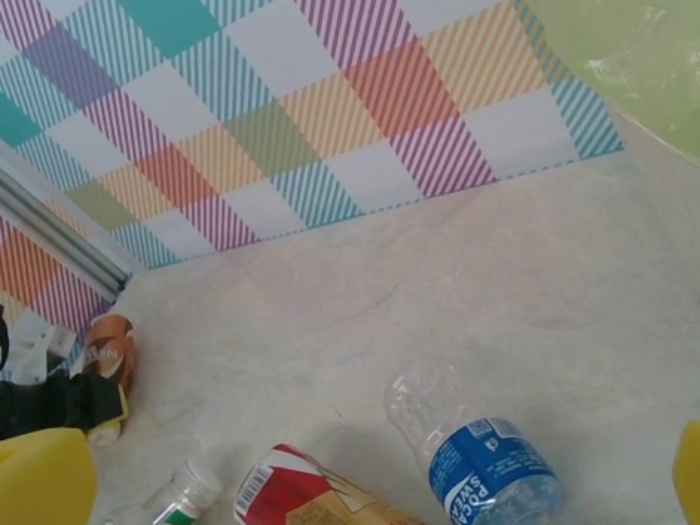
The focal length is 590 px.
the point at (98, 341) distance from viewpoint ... 716 mm
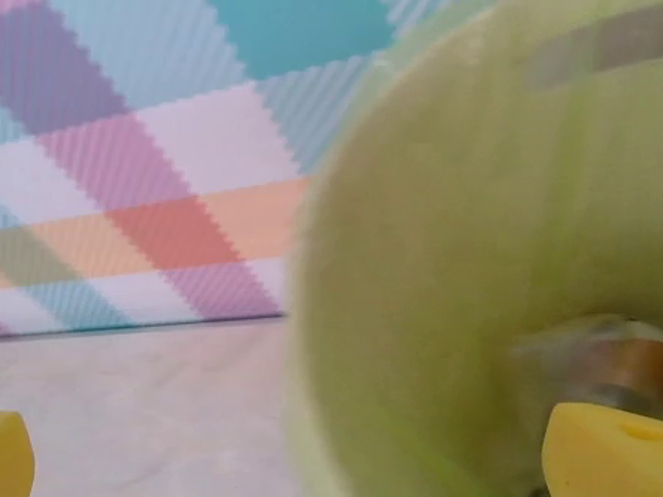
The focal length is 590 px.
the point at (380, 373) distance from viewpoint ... 241 mm
